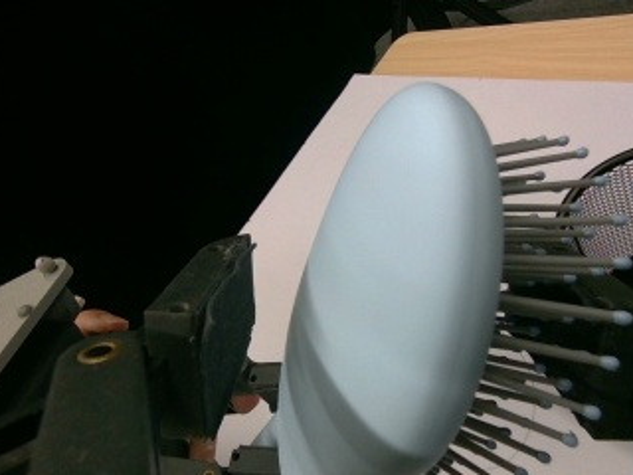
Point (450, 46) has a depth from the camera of 51.3 cm.
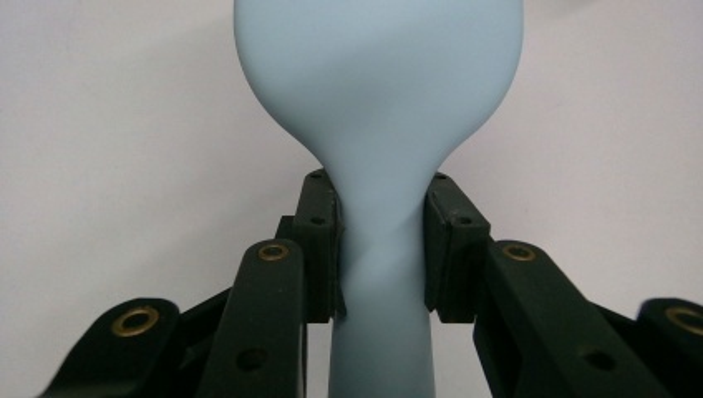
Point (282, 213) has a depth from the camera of 19.4 cm.
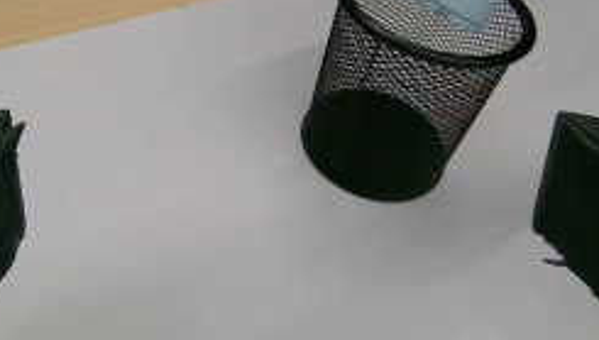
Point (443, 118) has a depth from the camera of 24.4 cm.
